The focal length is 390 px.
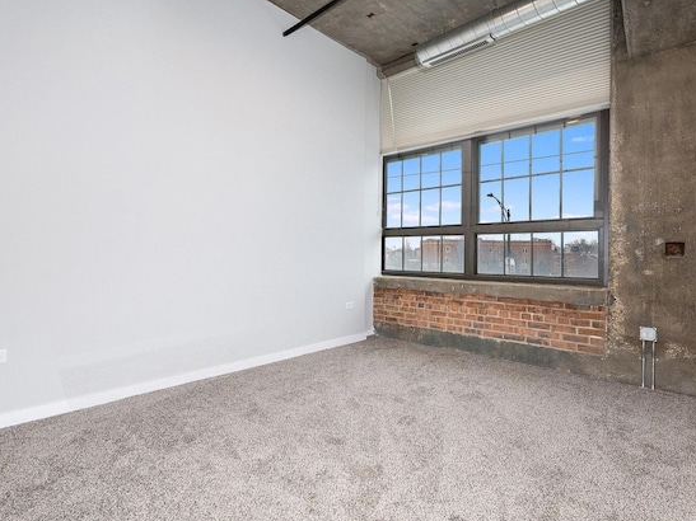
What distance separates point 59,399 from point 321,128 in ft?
11.4

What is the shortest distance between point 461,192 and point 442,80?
134 centimetres

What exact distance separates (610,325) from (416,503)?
2.64 m

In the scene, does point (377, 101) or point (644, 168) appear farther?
point (377, 101)

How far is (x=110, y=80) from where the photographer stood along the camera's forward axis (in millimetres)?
3002

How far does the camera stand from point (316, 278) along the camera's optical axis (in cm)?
448

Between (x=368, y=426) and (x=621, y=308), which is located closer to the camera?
(x=368, y=426)

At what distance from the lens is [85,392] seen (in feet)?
9.55

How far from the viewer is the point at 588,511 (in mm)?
1655

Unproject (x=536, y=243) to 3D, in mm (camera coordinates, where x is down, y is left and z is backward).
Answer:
(-179, -1954, -4024)

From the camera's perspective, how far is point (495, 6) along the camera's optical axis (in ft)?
12.4

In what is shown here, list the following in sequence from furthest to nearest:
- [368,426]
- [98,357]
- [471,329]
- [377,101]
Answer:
1. [377,101]
2. [471,329]
3. [98,357]
4. [368,426]

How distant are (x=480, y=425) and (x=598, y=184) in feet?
8.46

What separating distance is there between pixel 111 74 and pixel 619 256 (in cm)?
436

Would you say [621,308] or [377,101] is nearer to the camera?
[621,308]

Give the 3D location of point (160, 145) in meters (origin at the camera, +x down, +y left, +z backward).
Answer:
(-0.95, 1.54, -3.27)

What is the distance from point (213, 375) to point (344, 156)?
9.38 ft

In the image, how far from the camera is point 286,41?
4.16m

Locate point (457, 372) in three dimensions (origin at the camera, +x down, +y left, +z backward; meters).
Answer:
(1.03, -1.00, -3.57)

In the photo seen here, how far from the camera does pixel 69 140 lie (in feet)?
9.28

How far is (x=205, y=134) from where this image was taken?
11.6 feet

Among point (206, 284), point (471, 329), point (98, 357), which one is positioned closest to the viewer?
point (98, 357)

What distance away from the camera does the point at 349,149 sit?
4.86 m
